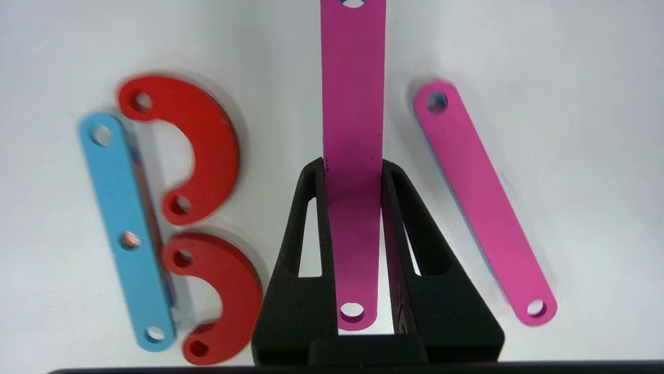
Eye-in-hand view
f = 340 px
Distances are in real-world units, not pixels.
1. Let me check the distance from point (623,78) to point (531,137). Tell me briefly.
Point (623,78) and point (531,137) are 47 millimeters apart.
2. How far is point (364,258) from where the picture was taken? Tell me briefly.
The camera sees point (364,258) at a depth of 130 millimeters.
3. in the picture how much farther away point (623,78) is than point (346,75)
Use a full sentence.
The depth of point (623,78) minus the depth of point (346,75) comes out to 42 millimeters.
4. Tell me the distance from the viewpoint to point (548,196). Use a full sentence.
From where the picture was taken, point (548,196) is about 163 millimeters away.
5. How far away does point (278,67) sit from the point where this was shot? Tell me briefly.
Point (278,67) has a depth from the camera of 153 millimeters.
6. Of point (531,137) and point (341,247), which is a longer way from the camera? Use a full sentence.
Seen from the camera, of point (531,137) and point (341,247) the further one is point (531,137).
7. In the actual world, point (278,67) is how far from point (341,247)? Use a full sentence.
Taking depth into account, point (278,67) and point (341,247) are 86 millimeters apart.
